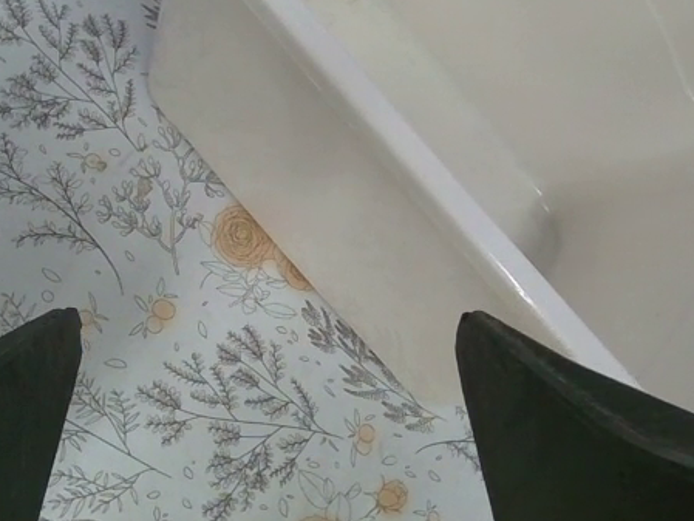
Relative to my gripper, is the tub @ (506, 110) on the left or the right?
Right.

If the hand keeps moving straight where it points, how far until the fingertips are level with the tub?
288 millimeters.

